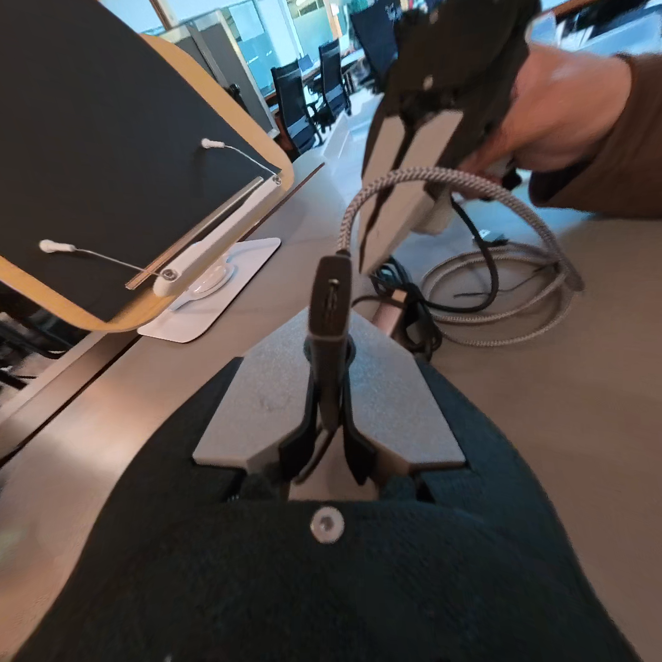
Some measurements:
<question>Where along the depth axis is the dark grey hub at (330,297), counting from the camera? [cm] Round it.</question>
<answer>approx. 7 centimeters</answer>
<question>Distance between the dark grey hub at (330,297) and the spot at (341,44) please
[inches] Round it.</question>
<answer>approx. 245 inches</answer>
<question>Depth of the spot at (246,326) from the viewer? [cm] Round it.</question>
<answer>approx. 32 centimeters</answer>
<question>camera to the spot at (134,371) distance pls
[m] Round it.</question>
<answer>approx. 0.35 meters</answer>
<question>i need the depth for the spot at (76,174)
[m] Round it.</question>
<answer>approx. 0.25 meters</answer>
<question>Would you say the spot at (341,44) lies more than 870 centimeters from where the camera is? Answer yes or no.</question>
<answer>no</answer>
